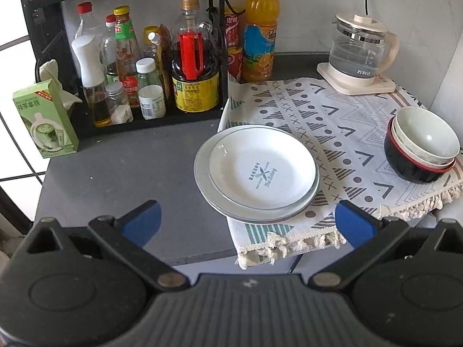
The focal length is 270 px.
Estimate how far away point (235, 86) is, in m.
0.657
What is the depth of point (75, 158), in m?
0.470
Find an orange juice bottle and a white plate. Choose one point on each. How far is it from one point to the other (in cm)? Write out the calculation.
Orange juice bottle: at (263, 6), depth ~ 56.2 cm
White plate: at (263, 169), depth ~ 45.5 cm
Difference in the image plane ~ 35.8 cm
Depth difference = 56.2 - 45.5 = 10.7 cm
Total distance = sqrt(difference in the image plane**2 + depth difference**2) = sqrt(35.8**2 + 10.7**2) = 37.4 cm
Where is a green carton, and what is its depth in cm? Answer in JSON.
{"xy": [43, 114], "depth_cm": 39.6}
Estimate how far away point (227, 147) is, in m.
0.474
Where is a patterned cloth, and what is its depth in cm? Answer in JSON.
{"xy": [342, 130], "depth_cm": 57.1}
